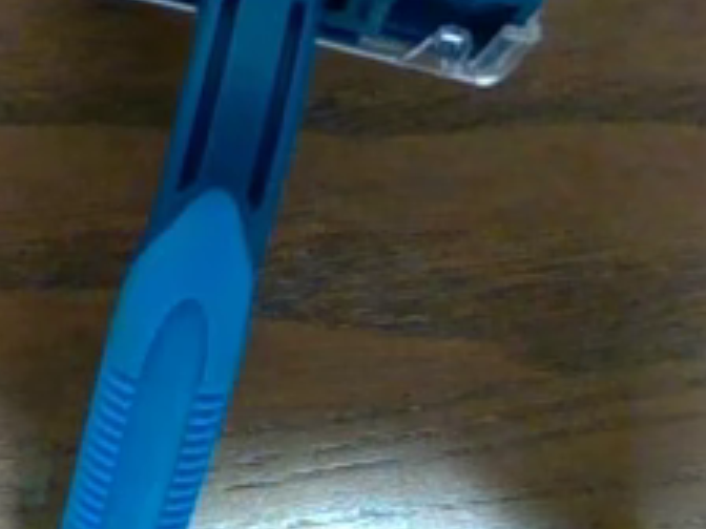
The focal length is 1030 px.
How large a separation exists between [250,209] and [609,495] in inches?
1.99

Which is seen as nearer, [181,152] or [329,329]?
[181,152]

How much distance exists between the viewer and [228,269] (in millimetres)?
75

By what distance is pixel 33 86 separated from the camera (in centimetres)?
8.6

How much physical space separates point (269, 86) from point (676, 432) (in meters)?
0.06

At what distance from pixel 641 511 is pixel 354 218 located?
1.60 inches

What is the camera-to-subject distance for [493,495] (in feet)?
0.34

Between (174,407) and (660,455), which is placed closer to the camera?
(174,407)

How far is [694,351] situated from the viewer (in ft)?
0.33

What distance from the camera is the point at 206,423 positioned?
7.9 centimetres

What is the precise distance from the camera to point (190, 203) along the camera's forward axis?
0.07 m

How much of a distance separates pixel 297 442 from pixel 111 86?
38mm

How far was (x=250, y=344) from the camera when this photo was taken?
0.10m

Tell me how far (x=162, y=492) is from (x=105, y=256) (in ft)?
0.08

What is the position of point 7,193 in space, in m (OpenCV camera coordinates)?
(-0.031, -0.006, 0.088)

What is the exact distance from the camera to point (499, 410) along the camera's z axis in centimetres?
10.0

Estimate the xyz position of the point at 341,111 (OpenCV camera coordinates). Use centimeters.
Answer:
(-0.1, -1.3, 9.1)

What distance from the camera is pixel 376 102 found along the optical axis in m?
0.09

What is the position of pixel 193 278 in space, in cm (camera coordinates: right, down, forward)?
(-1.2, 0.1, 7.4)

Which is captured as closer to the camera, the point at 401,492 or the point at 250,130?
the point at 250,130
